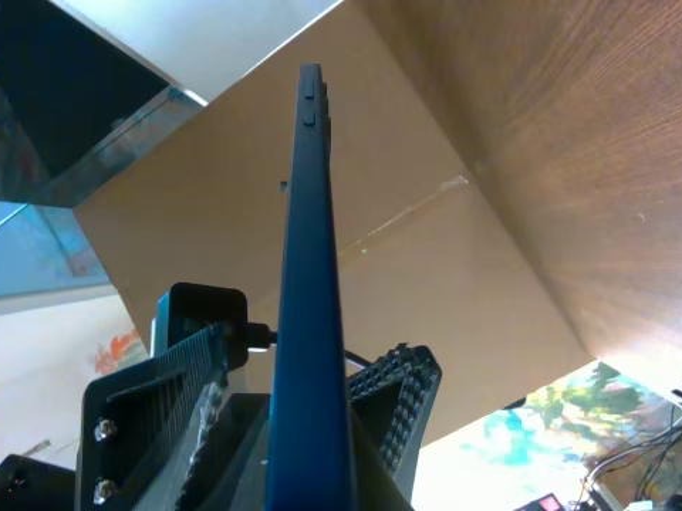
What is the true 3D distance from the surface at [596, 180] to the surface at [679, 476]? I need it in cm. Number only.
222.7
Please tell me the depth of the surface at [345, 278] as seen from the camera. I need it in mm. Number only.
874
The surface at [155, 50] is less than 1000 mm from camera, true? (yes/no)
Yes.
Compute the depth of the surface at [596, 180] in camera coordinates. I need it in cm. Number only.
41.8
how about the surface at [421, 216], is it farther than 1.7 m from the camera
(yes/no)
No.
